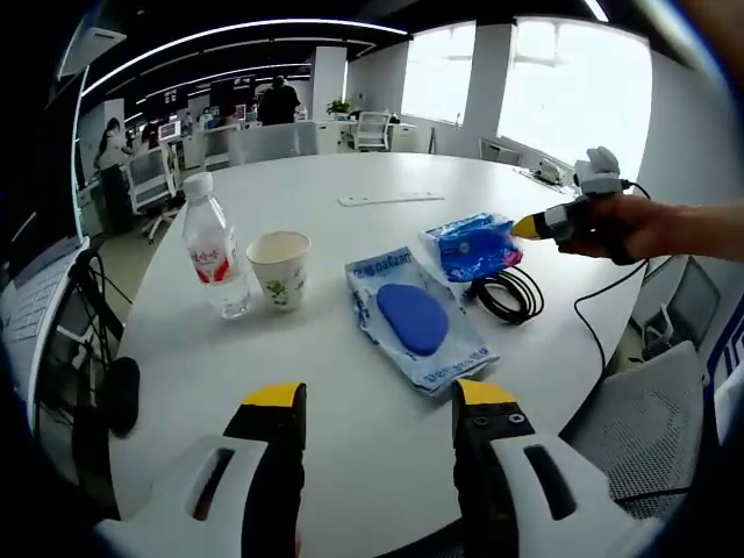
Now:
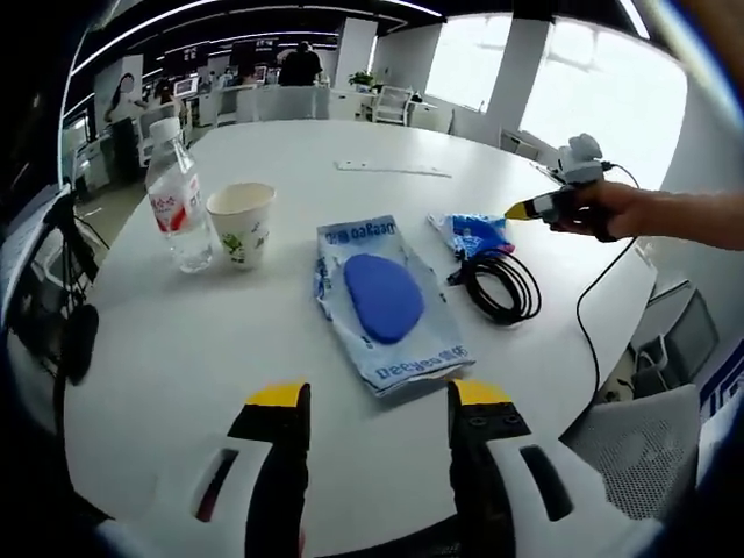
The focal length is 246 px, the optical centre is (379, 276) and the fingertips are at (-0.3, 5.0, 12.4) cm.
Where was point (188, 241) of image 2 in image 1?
[231, 289]
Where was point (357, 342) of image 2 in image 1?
[403, 357]
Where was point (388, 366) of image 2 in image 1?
[433, 372]
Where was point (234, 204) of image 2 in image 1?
[273, 252]
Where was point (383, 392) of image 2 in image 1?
[435, 392]
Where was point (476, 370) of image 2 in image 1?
[500, 365]
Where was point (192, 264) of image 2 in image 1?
[230, 310]
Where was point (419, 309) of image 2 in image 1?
[445, 323]
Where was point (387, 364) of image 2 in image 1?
[432, 370]
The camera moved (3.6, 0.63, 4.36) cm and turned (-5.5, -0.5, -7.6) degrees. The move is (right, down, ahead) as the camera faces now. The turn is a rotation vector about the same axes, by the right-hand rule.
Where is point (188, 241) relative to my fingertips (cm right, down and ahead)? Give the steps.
In image 1: (231, 289)
Lens distortion: too large to triangulate
Estimated depth ≈ 19.9 cm
Right of the camera ≈ -20.1 cm
Down from the camera ≈ -3.7 cm
From the fingertips = (right, down, depth) - fingertips = (-20.1, -3.7, 19.9) - (-0.3, 5.0, 12.4) = (-19.8, -8.7, 7.5) cm
Between the fingers? no
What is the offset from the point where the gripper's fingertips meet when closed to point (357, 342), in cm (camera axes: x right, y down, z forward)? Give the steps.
In image 1: (403, 357)
Lens distortion: small
Without the rotation = (403, 357) rotated by (5.5, 0.5, 7.6) degrees = (395, 334)
Parallax in x = 395 - 357 = 38 px
Pixels from centre = 395 - 379 = 16 px
Depth = (focal length × move right - pixels from centre × move ahead) / parallax = (246 × 3.6 - 16 × 4.36) / 38 = (885.6 - 69.76) / 38 = 815.84 / 38 = 21.5 cm
Right of the camera ≈ -2.0 cm
Down from the camera ≈ 5.9 cm
From the fingertips = (right, down, depth) - fingertips = (-2.0, 5.9, 21.5) - (-0.3, 5.0, 12.4) = (-1.7, 0.9, 9.1) cm
Between the fingers? no
